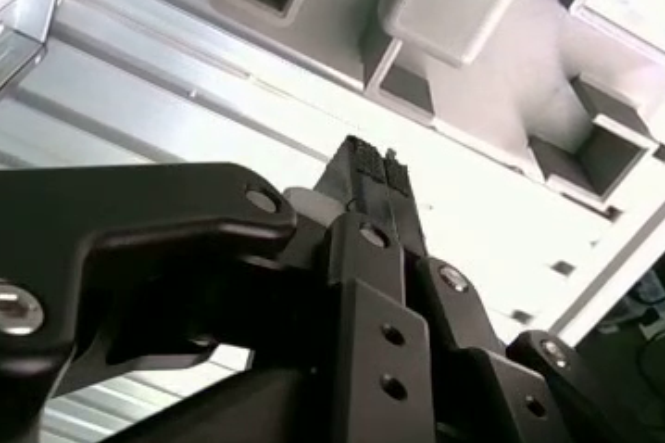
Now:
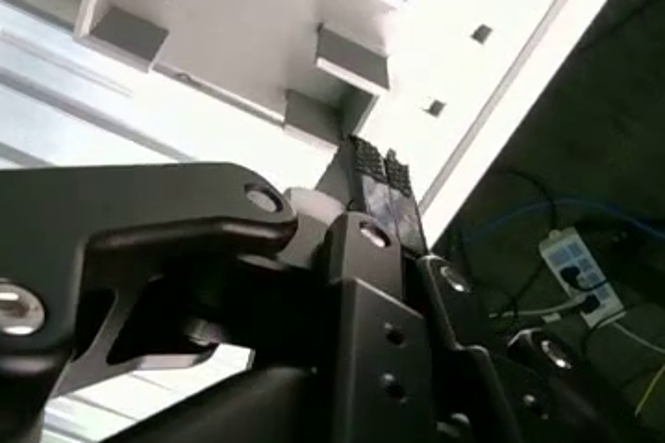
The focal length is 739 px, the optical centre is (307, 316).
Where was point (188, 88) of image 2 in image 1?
[430, 133]
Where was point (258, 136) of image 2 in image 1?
[484, 177]
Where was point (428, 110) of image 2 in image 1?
[655, 154]
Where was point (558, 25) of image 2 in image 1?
out of view
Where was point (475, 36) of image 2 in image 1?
out of view
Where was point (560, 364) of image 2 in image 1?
on the gripper
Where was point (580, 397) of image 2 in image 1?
on the gripper
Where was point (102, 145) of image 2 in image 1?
hidden
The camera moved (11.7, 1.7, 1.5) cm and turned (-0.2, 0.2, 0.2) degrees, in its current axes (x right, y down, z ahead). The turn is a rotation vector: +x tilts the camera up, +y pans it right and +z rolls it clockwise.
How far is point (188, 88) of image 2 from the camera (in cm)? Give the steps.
Match in image 1: (430, 133)
Lens distortion: small
Without the rotation = (430, 133) rotated by (0.2, -0.2, -0.2) degrees = (427, 130)
Parallax in x = 427 − 188 = 239 px
Pixels from centre = 427 − 307 = 120 px
Depth = (focal length × move right − pixels from centre × move ahead) / parallax = (739 × 11.7 − 120 × 1.5) / 239 = (8646.3 − 180) / 239 = 8466.3 / 239 = 35.4 cm
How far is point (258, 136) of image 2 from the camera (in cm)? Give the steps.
Match in image 1: (484, 177)
Lens distortion: small
Without the rotation = (484, 177) rotated by (0.2, -0.2, -0.2) degrees = (481, 174)
Parallax in x = 481 − 258 = 223 px
Pixels from centre = 481 − 307 = 174 px
Depth = (focal length × move right − pixels from centre × move ahead) / parallax = (739 × 11.7 − 174 × 1.5) / 223 = (8646.3 − 261) / 223 = 8385.3 / 223 = 37.6 cm
